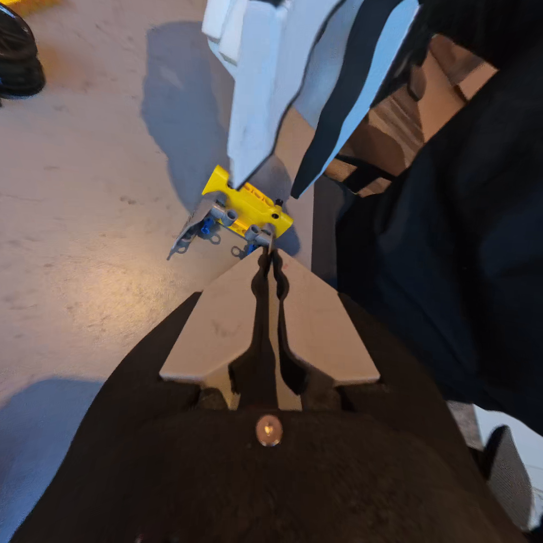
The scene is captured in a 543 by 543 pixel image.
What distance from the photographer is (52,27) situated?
0.421ft

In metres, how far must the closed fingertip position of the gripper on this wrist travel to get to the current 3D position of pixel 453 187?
0.204

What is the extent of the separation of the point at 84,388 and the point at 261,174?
17.5 centimetres

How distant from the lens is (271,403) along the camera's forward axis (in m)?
0.142

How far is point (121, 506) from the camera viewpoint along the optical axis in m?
0.040

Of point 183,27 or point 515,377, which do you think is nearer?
point 183,27

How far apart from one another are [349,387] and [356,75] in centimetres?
14.3

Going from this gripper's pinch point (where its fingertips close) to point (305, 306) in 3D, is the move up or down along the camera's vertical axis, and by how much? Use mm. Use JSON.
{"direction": "down", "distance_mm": 28}

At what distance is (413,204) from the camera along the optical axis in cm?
26.2

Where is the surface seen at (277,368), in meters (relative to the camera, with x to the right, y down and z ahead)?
(0.004, 0.064, 0.151)

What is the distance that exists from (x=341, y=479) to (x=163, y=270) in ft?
0.392

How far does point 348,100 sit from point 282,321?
12.1 centimetres

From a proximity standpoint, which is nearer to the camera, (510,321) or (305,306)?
(305,306)

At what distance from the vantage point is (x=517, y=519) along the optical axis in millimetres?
306

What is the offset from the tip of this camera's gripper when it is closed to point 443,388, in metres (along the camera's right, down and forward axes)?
(0.212, 0.159, 0.129)

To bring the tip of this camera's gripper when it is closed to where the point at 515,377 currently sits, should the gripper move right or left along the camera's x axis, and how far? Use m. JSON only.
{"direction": "right", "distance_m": 0.220}

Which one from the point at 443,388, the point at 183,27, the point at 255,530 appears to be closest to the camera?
the point at 255,530

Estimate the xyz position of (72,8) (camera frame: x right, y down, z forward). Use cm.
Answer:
(-12.0, -15.8, 13.7)

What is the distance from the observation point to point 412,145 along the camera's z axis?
243.4 cm

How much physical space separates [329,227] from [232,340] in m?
0.254

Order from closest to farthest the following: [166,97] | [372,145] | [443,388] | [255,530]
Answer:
[255,530]
[166,97]
[443,388]
[372,145]

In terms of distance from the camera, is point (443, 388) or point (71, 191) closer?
point (71, 191)

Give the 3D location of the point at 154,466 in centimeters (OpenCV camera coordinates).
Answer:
(-2.3, 3.8, 4.5)

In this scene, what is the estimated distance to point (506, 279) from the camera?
0.193m

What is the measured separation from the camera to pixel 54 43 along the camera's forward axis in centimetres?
12.7

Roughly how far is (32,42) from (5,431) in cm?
16.4

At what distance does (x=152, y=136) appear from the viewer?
14.5 centimetres
